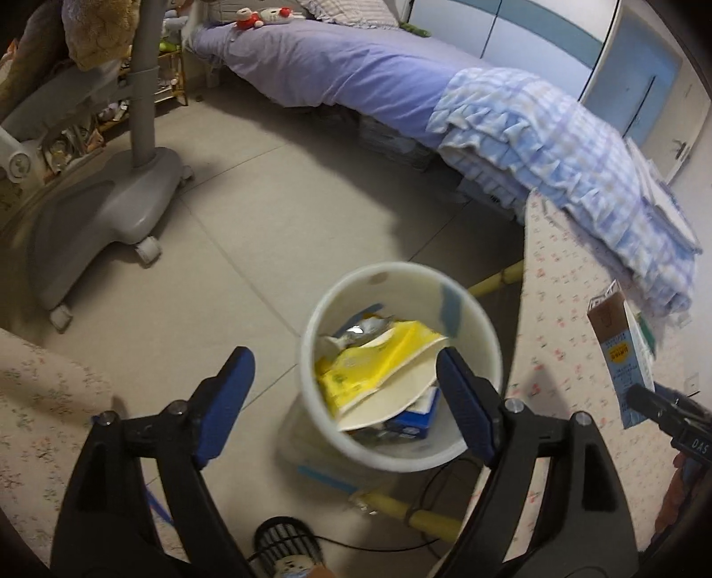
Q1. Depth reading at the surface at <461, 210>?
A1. 80.9cm

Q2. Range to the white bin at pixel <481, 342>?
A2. 24.1cm

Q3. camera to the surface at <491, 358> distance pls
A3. 22.7cm

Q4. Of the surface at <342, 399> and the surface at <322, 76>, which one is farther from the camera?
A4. the surface at <322, 76>

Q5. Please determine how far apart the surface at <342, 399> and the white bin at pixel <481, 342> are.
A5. 14.4cm

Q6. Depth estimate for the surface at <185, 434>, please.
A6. 6.1cm

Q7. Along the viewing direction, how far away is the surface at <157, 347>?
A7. 45.1cm

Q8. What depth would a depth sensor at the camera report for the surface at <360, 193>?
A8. 76.7cm

